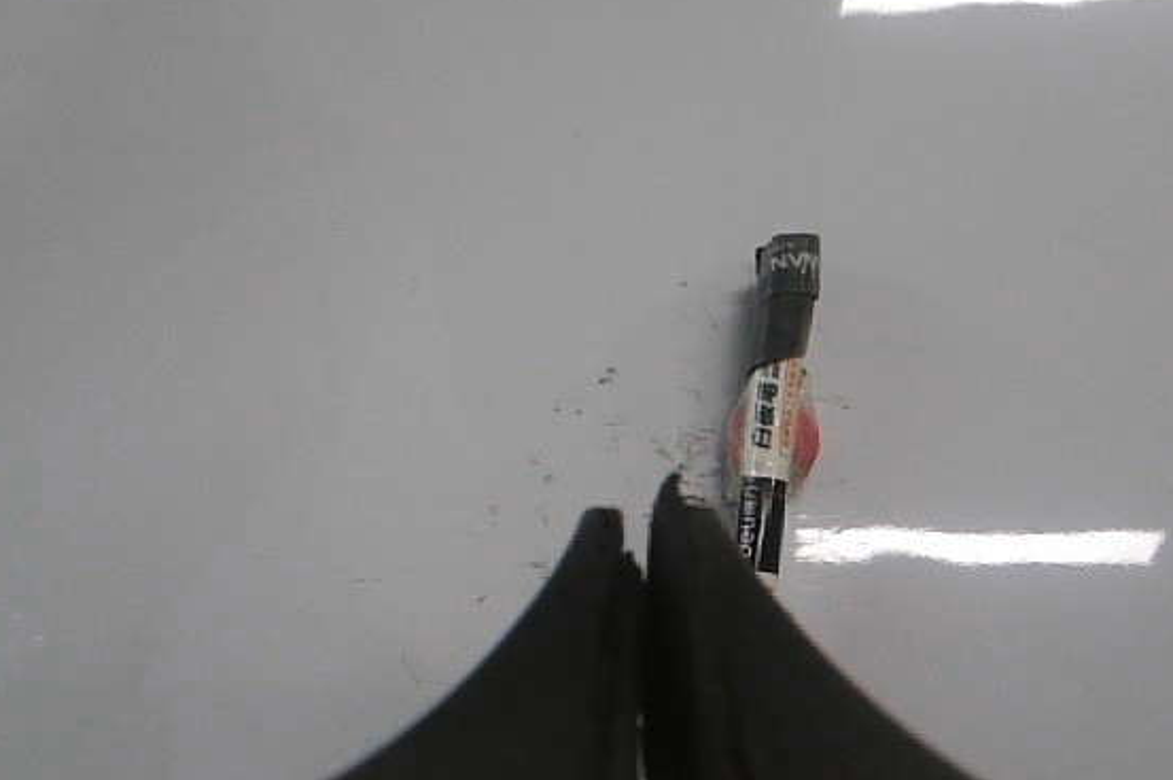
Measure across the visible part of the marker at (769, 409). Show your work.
True span: about 2.3 cm
Edges: (737, 409), (811, 409)
Apparent span = 811 - 737 = 74 px
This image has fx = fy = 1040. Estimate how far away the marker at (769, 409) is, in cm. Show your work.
Distance from the camera = focal length * true span / apparent span = 1040 * 2.3 / 74 = 32.3 cm
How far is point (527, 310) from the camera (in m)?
0.359
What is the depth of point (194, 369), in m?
0.365
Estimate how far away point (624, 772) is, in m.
0.074
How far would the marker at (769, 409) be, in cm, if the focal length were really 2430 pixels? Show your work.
Distance from the camera = focal length * true span / apparent span = 2430 * 2.3 / 74 = 75.5 cm
